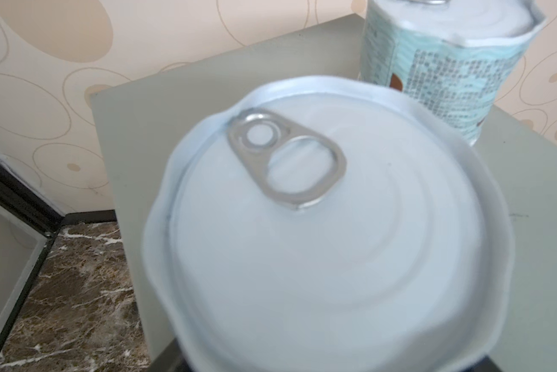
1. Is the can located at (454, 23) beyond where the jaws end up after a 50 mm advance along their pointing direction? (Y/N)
Y
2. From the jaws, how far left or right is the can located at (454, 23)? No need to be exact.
55 mm to the right
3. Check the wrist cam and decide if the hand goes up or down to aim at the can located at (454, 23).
up
